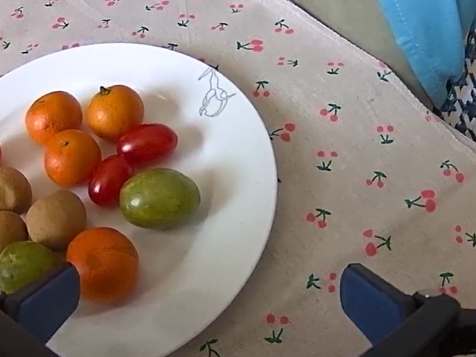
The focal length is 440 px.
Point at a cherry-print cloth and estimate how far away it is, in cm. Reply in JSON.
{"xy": [378, 185], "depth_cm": 21.1}
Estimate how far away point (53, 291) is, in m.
0.11
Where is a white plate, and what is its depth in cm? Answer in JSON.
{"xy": [193, 267], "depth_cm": 18.4}
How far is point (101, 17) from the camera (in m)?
0.31
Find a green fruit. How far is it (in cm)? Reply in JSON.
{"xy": [158, 198], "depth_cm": 18.5}
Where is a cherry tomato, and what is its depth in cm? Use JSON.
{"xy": [145, 143], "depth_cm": 21.0}
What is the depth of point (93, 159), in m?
0.21
